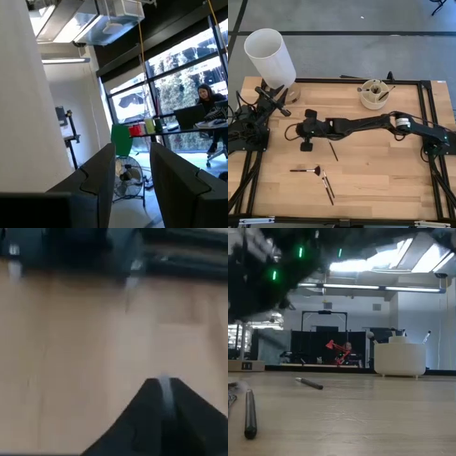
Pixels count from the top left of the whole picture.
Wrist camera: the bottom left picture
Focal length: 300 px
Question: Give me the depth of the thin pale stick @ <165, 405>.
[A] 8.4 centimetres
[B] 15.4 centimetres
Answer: [A] 8.4 centimetres

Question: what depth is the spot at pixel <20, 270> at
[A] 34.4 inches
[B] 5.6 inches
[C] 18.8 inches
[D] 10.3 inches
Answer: [D] 10.3 inches

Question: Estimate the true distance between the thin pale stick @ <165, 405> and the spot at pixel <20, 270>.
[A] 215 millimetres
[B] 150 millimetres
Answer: [A] 215 millimetres

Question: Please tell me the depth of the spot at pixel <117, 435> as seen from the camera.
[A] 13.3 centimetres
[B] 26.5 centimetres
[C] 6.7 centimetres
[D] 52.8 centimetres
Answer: [C] 6.7 centimetres

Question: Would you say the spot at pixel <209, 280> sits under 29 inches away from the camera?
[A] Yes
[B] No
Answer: [A] Yes

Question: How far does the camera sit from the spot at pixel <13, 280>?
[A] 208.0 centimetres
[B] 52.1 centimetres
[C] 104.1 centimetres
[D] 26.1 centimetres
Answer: [D] 26.1 centimetres

